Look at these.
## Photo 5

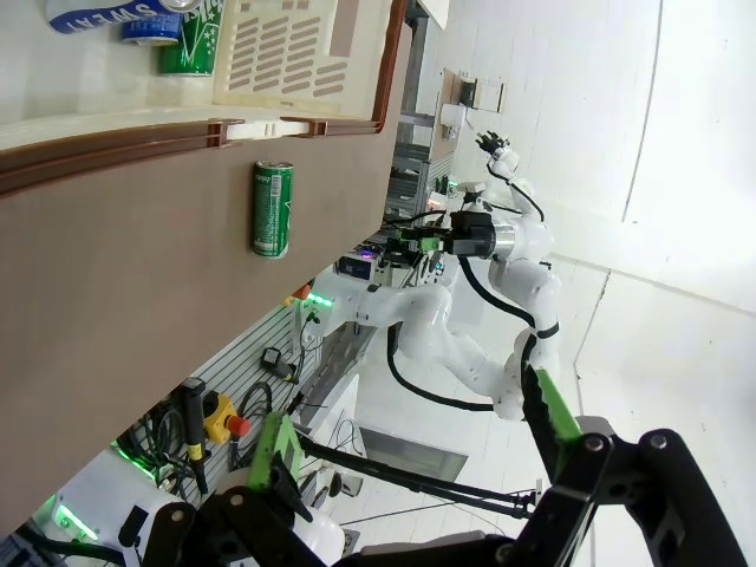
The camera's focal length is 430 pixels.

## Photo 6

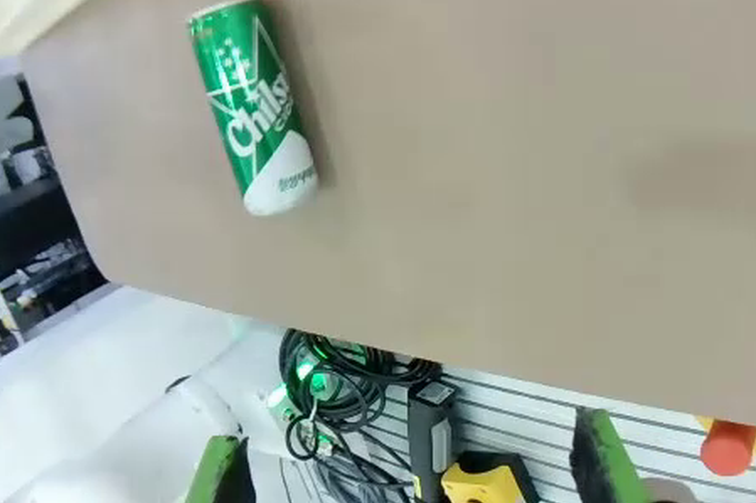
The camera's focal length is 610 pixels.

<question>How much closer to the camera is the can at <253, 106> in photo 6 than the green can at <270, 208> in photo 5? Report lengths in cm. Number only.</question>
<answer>21.9</answer>
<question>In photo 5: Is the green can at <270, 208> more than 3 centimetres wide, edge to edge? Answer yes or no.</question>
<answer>yes</answer>
